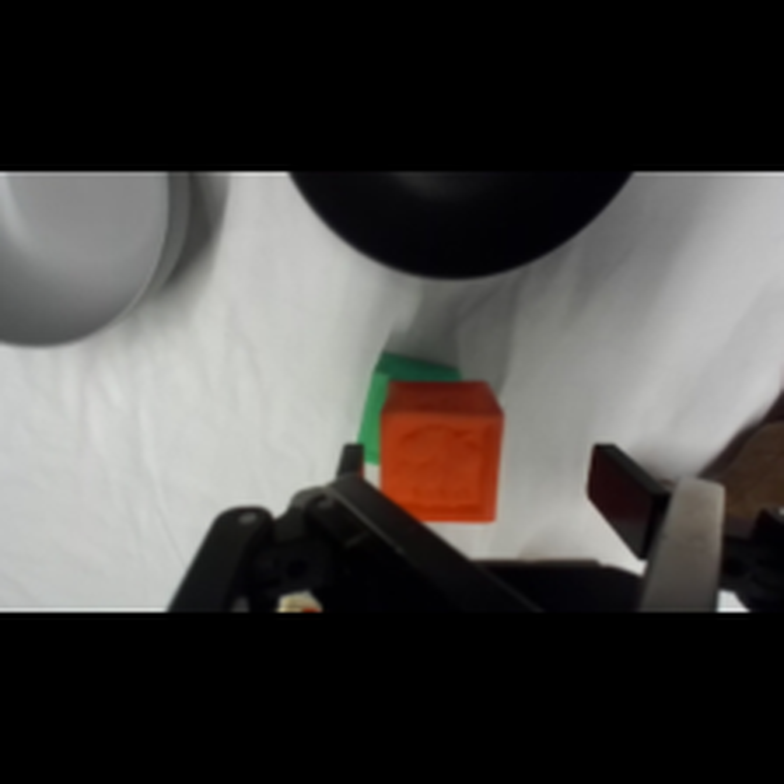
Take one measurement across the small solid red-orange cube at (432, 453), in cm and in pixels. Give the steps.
True size ≈ 5.3 cm
Opposite edges: (383, 453), (498, 453)
Apparent size = 498 - 383 = 115 px
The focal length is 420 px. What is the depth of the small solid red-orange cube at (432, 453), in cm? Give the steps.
Depth = focal length · true size / apparent size = 420 · 5.3 / 115 = 19.4 cm
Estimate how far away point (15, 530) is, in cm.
34.6
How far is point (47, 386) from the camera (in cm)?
30.4
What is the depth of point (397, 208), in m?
0.237
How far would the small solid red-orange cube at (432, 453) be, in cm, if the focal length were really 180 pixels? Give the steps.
Depth = focal length · true size / apparent size = 180 · 5.3 / 115 = 8.3 cm
